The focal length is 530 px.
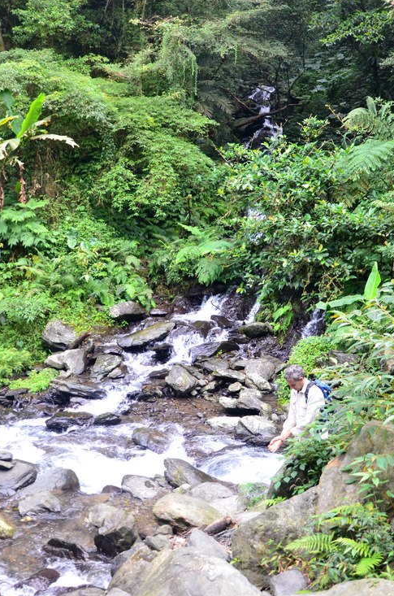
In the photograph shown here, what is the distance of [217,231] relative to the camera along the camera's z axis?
12.7 metres

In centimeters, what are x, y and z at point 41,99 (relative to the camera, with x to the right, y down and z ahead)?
(-334, -426, 1102)

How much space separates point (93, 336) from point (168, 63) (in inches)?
299

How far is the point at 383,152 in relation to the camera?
372 inches

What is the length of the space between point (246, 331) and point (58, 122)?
23.8 ft

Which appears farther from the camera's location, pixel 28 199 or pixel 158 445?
pixel 28 199

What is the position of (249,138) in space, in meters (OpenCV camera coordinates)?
(1.80, -5.42, 17.71)

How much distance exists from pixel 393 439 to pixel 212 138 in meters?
13.4

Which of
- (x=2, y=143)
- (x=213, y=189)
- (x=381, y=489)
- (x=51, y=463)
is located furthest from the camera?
(x=213, y=189)

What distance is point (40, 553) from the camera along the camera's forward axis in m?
5.37

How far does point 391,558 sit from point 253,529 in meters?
1.13

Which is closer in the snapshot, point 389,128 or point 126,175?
point 389,128

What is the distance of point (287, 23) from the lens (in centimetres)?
1659

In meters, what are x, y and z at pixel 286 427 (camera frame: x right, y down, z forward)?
(0.87, 1.26, 5.32)

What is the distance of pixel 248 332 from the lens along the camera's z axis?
34.6 ft

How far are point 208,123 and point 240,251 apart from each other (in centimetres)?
444

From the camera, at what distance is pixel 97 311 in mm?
11557

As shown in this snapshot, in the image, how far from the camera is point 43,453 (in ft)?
24.6

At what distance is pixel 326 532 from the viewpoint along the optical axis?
3.95 meters

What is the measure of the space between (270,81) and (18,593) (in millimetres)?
17821

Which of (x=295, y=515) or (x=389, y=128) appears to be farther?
(x=389, y=128)

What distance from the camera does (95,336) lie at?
434 inches

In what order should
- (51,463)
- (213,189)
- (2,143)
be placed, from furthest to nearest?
(213,189) > (2,143) > (51,463)
